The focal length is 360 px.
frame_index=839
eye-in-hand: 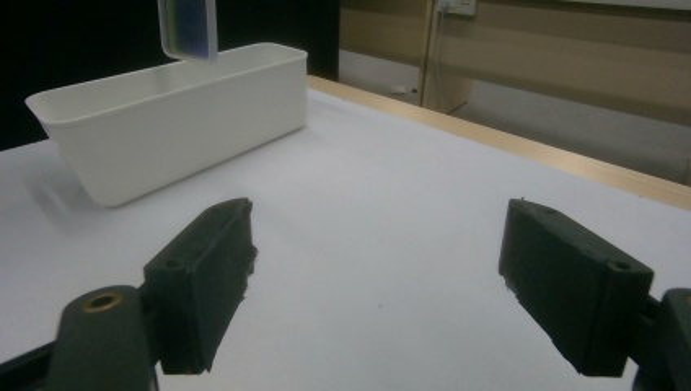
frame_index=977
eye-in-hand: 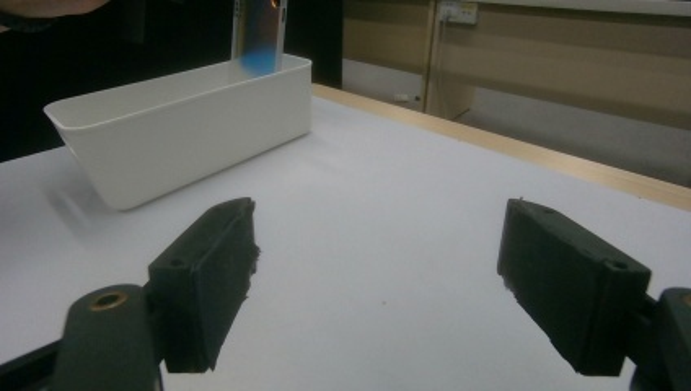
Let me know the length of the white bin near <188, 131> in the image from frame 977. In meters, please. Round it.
I'd guess 0.26 m.
